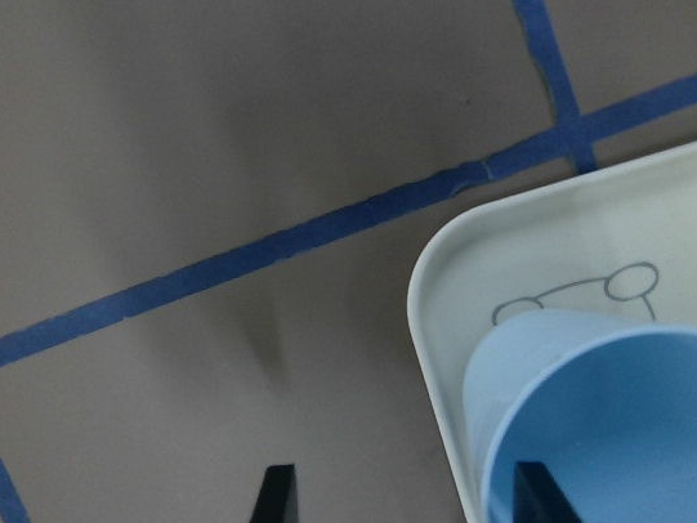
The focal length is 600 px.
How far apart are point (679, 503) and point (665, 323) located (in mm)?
62

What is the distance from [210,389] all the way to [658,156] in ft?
0.57

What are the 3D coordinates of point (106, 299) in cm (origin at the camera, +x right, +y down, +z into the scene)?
(-8.6, 1.4, 21.4)

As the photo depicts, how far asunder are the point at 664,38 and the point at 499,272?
97 millimetres

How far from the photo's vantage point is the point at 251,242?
212 millimetres

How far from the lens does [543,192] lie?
0.20 meters

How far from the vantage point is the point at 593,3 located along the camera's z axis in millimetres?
204

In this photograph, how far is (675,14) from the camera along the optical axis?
20.4 centimetres

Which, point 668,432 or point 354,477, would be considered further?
point 354,477

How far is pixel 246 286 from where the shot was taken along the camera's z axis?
0.21 meters

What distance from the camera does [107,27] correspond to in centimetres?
20.6

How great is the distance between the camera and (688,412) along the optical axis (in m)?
0.18

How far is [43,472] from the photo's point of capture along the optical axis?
219 millimetres

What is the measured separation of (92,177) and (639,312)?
7.79 inches

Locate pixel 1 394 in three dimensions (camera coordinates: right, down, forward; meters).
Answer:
(-0.125, 0.048, 0.216)

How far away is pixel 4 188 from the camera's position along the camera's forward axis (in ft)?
0.69

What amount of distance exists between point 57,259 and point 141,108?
6.1 centimetres

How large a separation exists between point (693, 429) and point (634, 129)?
0.332ft

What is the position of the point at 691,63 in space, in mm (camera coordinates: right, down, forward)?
(117, -68, 205)

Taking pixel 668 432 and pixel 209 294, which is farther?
pixel 209 294

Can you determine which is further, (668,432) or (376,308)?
(376,308)
